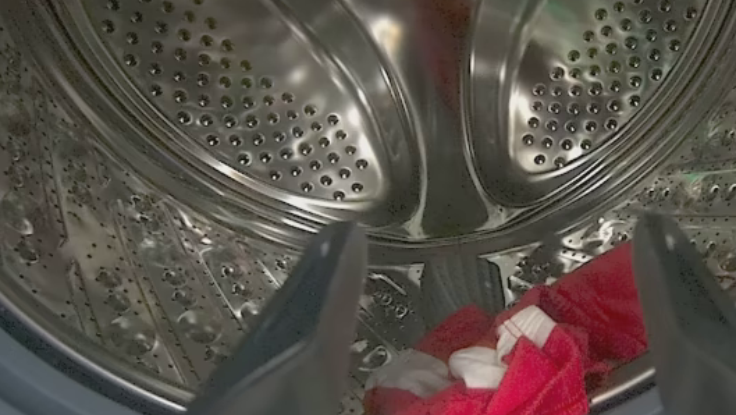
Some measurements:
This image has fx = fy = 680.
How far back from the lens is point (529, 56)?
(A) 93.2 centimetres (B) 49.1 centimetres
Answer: (B) 49.1 centimetres
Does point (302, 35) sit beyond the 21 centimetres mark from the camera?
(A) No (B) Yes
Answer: (B) Yes
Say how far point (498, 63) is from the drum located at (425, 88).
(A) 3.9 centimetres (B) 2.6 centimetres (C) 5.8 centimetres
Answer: (C) 5.8 centimetres
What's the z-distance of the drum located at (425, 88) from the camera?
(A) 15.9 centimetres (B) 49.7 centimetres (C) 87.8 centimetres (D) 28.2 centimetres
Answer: (B) 49.7 centimetres
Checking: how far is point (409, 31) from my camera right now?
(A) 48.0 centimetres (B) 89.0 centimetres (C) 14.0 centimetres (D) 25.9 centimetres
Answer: (A) 48.0 centimetres
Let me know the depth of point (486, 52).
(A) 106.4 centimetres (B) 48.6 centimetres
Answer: (B) 48.6 centimetres
